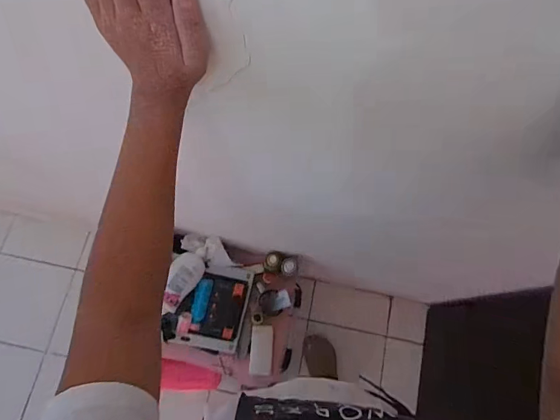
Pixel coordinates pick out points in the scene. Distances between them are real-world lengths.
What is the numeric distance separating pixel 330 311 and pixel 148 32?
138.8 centimetres

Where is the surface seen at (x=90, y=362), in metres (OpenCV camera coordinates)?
(-0.157, 0.127, 0.325)

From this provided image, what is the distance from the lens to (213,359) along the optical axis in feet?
4.198

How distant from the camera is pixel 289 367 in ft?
4.898

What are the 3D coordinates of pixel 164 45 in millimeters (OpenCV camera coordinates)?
(-95, -134, 321)

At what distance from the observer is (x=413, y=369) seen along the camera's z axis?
1.558 m

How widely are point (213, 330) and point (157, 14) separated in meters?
1.039

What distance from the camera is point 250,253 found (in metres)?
1.236

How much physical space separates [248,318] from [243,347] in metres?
0.092

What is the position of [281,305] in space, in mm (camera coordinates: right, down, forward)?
(5, 300, 1237)

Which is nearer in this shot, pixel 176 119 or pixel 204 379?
pixel 176 119

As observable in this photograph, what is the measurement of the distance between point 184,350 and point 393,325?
2.722 ft

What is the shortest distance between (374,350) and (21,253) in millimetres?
1520

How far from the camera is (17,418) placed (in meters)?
1.792

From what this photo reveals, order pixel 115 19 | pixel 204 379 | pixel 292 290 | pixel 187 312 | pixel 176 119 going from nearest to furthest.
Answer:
pixel 115 19 → pixel 176 119 → pixel 187 312 → pixel 204 379 → pixel 292 290

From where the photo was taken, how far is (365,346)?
1554mm

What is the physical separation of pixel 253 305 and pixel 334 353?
484 millimetres

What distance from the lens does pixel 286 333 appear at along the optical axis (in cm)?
151.5

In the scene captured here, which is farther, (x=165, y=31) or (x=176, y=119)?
(x=176, y=119)

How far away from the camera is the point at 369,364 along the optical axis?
5.051ft

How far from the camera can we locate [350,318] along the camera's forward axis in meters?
1.563

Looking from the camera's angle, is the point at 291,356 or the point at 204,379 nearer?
the point at 204,379

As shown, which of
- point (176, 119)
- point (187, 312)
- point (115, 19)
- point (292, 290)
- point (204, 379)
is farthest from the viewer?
point (292, 290)
